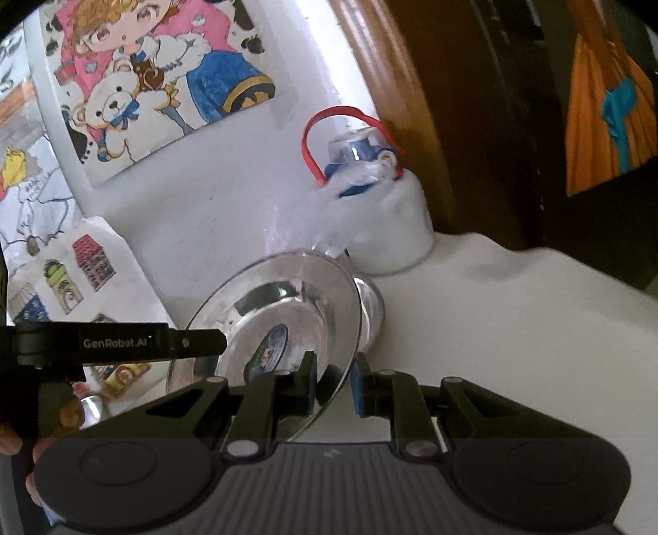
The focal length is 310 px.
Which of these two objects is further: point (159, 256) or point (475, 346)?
point (159, 256)

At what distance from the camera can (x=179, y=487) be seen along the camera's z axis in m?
0.040

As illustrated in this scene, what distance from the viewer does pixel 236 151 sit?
0.331 metres

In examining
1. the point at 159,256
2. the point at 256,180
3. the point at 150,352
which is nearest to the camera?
the point at 150,352

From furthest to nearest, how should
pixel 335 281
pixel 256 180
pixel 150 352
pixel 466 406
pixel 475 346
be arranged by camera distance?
pixel 256 180
pixel 475 346
pixel 335 281
pixel 150 352
pixel 466 406

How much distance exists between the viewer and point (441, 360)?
0.728ft

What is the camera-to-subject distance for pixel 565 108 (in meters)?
0.377

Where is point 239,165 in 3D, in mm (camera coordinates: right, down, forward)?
(-114, -147, 338)

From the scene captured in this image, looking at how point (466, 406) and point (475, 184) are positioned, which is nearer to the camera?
point (466, 406)

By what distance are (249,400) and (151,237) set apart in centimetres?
30.5

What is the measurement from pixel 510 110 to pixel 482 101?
0.282ft

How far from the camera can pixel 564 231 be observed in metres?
0.508

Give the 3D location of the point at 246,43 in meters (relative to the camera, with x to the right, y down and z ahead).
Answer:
(-0.111, -0.311, 0.288)

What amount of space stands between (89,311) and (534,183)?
0.706 metres

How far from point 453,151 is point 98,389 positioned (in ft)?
1.795

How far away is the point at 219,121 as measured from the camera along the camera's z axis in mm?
308

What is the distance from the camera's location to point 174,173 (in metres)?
0.298

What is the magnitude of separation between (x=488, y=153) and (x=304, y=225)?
0.972 ft

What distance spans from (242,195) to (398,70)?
242 mm

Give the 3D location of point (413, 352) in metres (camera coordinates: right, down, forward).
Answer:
(0.066, 0.055, 0.241)

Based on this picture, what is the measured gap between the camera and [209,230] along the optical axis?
341 millimetres

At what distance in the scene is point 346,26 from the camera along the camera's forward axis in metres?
0.276
